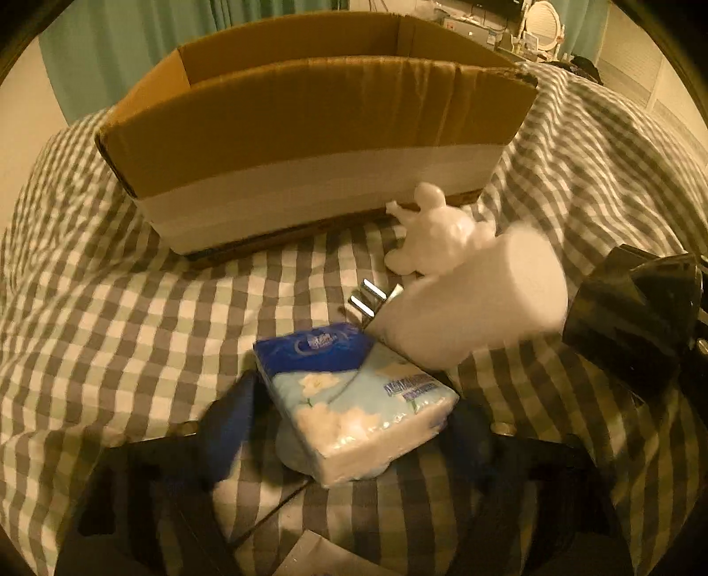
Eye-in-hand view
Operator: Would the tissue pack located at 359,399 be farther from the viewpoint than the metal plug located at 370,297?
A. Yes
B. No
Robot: B
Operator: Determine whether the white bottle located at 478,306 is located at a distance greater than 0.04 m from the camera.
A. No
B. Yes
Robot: B
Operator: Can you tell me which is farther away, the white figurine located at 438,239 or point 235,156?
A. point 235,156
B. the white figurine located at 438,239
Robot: B
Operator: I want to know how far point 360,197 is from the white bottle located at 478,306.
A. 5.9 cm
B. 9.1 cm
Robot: B
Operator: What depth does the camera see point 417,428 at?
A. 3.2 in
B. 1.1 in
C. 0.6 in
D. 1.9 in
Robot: A
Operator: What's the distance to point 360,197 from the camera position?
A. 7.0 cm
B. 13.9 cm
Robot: B
